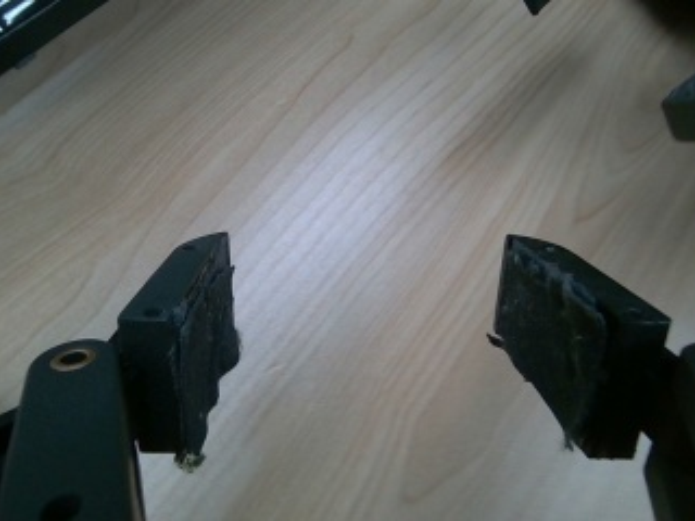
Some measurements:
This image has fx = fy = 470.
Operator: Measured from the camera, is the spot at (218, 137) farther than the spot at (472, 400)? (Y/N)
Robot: Y
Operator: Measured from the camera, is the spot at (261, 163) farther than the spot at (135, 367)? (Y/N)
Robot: Y
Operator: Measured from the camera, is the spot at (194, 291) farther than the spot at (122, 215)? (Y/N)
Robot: N
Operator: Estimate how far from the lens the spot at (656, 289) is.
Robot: Around 19.1 cm.
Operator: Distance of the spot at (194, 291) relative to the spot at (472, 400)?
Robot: 11.7 cm
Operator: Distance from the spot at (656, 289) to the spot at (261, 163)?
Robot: My estimate is 16.4 cm.
